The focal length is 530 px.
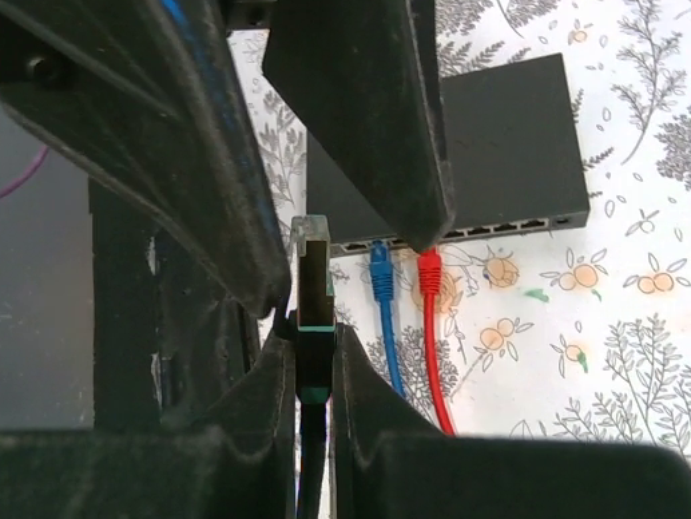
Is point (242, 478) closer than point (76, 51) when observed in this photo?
Yes

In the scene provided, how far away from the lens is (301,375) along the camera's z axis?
0.111m

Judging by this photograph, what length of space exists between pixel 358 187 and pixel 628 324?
0.211m

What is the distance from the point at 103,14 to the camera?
3.72 inches

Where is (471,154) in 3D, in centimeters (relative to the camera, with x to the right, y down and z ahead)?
(7.2, -6.0, 30.5)

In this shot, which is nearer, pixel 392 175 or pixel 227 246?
pixel 227 246

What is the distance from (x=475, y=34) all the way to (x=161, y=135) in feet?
1.036

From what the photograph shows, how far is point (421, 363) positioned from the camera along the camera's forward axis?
0.989ft

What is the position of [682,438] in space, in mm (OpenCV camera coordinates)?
(161, 85, 254)

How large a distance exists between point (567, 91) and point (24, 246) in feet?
1.392

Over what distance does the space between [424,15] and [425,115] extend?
0.071 feet

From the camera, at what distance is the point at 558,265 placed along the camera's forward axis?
0.972ft

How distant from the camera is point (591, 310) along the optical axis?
283 millimetres

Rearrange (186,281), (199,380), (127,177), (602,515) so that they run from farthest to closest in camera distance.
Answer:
(186,281) > (199,380) > (127,177) > (602,515)

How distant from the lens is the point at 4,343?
403 mm

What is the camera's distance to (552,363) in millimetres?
281

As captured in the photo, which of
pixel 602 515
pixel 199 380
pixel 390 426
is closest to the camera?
pixel 602 515

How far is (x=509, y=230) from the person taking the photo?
0.985ft

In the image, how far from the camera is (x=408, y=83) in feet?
0.361

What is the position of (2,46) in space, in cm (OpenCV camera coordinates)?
(-7.0, -4.3, 10.4)

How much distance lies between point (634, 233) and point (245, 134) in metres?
0.267

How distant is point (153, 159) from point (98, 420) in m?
0.313

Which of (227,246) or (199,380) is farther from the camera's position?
(199,380)
